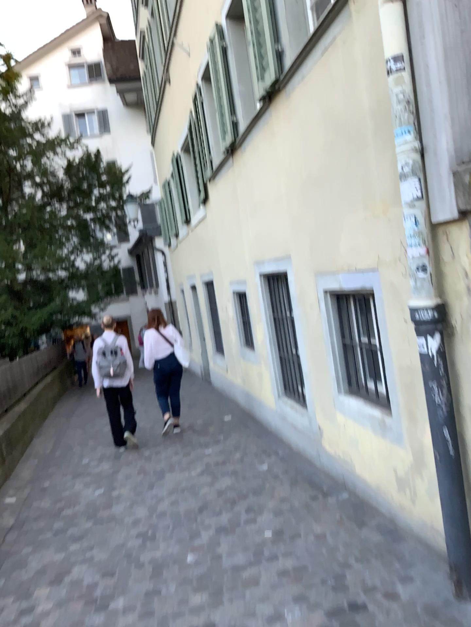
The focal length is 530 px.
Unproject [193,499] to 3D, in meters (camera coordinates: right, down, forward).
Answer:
(-0.33, 1.56, 4.25)

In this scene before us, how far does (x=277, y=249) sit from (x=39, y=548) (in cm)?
306

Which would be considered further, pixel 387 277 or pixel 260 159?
pixel 260 159

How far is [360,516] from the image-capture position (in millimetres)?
3375

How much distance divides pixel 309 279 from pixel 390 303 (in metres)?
1.21

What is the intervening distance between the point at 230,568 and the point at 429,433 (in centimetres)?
143

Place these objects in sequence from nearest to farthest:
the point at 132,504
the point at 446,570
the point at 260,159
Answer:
the point at 446,570 < the point at 132,504 < the point at 260,159

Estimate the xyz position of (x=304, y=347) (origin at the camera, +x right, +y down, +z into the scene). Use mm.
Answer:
(587, 347, 4430)

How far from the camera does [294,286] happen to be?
175 inches

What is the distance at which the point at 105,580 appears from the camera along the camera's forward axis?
319 centimetres

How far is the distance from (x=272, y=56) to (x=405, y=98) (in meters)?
2.01

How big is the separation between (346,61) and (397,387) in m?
1.83

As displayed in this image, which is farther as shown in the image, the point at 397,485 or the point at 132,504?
the point at 132,504

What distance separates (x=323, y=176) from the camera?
345 cm

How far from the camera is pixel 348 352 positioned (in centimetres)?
380

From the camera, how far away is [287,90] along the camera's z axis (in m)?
3.85

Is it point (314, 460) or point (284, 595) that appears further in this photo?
point (314, 460)

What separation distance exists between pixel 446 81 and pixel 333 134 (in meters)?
1.14

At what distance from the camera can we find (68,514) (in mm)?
4520

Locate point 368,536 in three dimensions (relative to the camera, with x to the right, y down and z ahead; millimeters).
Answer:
(781, 1345, 3078)

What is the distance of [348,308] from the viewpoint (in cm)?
365

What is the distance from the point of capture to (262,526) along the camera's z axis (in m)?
3.50

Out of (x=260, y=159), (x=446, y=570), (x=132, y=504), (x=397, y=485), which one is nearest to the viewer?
(x=446, y=570)
